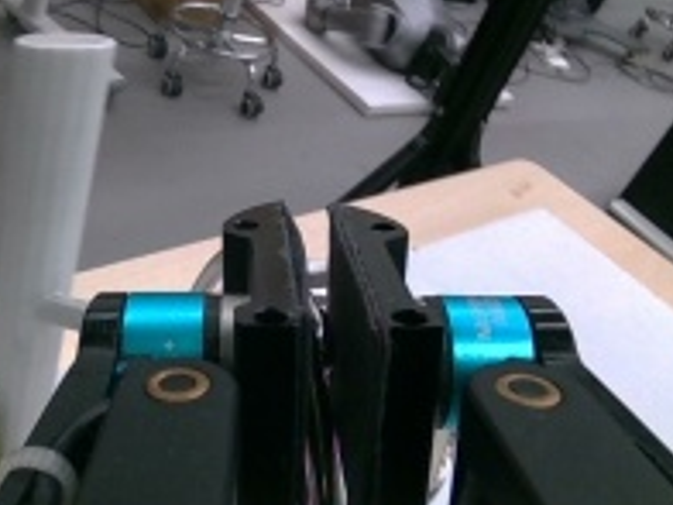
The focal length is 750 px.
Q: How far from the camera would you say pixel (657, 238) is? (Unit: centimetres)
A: 222.7 cm
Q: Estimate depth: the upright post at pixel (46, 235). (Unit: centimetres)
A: 16.2 cm
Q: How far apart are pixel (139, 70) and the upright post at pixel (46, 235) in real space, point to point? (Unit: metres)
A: 1.966 m
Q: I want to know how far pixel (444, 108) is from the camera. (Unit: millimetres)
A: 1577 mm
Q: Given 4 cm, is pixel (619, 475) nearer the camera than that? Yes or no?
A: no
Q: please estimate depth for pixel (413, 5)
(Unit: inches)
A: 95.5 in
